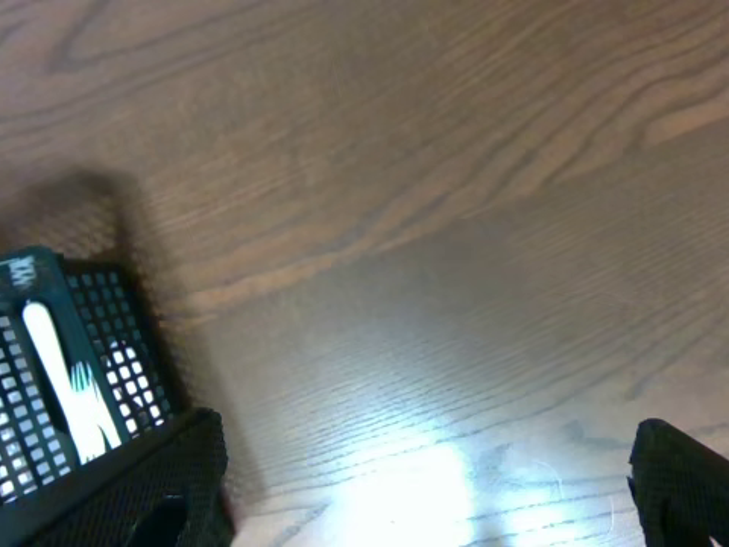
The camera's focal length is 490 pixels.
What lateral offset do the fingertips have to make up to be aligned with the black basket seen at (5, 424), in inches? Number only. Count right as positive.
-12.9
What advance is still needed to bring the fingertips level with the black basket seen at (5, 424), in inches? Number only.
8.7
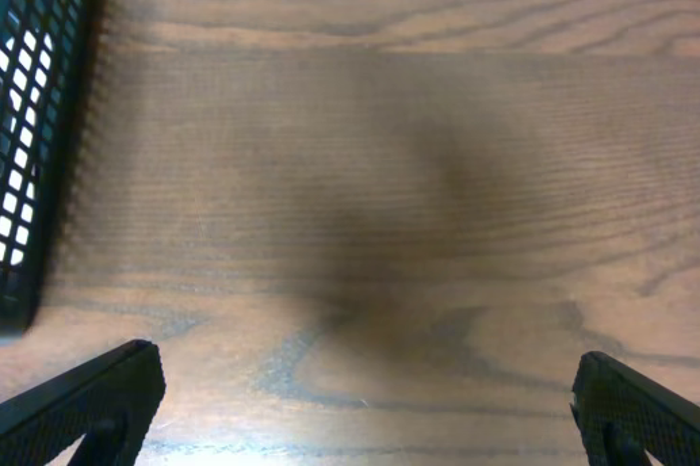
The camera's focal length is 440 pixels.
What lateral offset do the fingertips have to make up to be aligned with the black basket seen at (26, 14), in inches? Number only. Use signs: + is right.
-7.0
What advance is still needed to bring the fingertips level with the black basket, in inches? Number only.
7.0
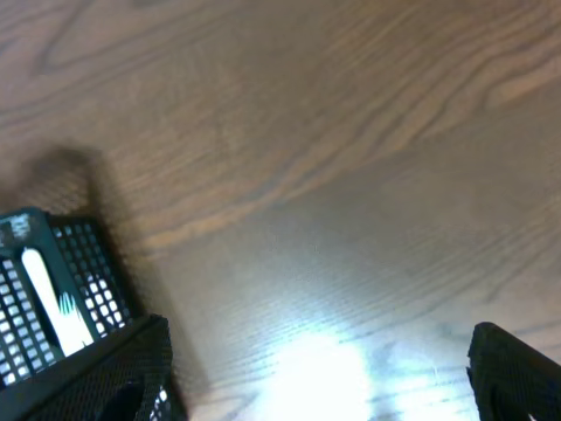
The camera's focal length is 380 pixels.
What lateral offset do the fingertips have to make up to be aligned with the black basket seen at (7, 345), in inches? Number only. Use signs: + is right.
-12.4
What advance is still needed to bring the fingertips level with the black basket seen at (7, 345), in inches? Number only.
8.5
